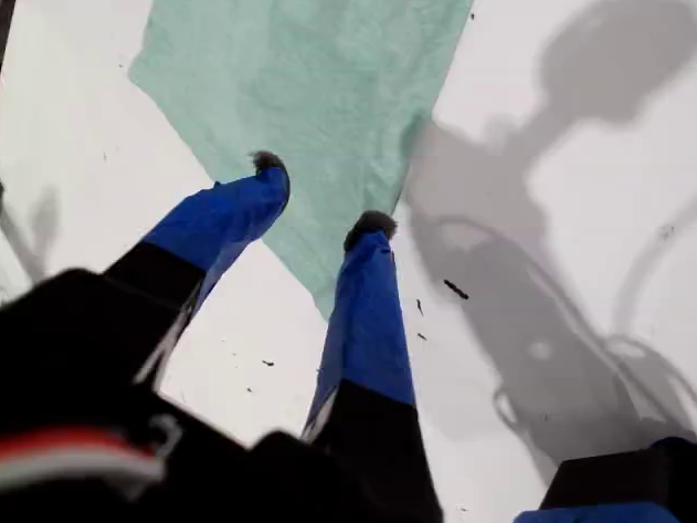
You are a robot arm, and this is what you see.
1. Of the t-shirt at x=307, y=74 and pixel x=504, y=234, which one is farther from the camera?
Probably the t-shirt at x=307, y=74.
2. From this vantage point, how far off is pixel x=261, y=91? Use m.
Pixel x=261, y=91 sits about 0.345 m away.
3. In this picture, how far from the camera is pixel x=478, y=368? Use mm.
286 mm from the camera.
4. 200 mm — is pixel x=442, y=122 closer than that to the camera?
no
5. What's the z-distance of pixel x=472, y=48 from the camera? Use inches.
That's 10.4 in.
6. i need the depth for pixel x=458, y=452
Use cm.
The depth is 29.8 cm.
